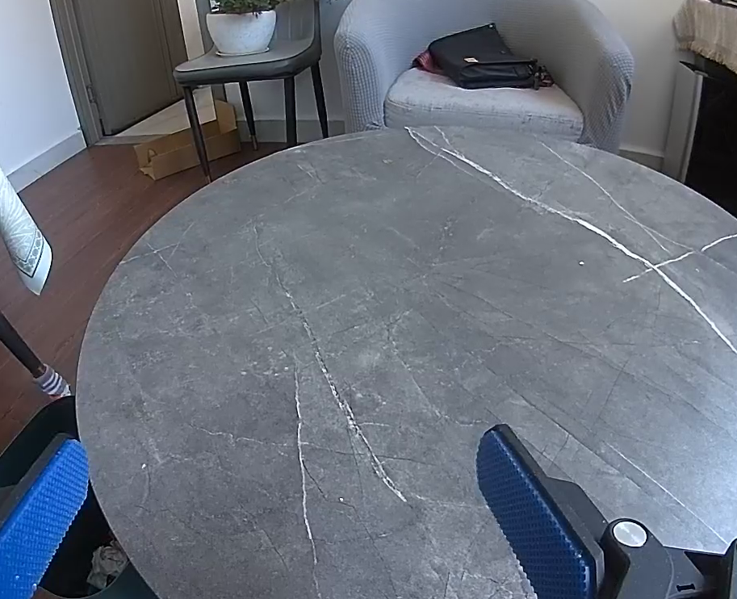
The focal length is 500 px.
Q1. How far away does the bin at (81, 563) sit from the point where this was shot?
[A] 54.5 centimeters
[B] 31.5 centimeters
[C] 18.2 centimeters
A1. A

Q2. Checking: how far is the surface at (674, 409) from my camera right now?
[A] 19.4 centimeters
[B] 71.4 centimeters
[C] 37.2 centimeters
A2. A

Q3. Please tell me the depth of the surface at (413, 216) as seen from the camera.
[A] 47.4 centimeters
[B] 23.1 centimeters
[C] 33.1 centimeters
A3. C

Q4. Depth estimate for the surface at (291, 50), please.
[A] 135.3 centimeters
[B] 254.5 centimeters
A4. A

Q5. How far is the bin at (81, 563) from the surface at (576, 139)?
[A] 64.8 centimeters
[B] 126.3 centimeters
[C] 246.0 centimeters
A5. B

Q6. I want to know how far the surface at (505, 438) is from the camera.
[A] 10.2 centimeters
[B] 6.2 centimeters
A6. A

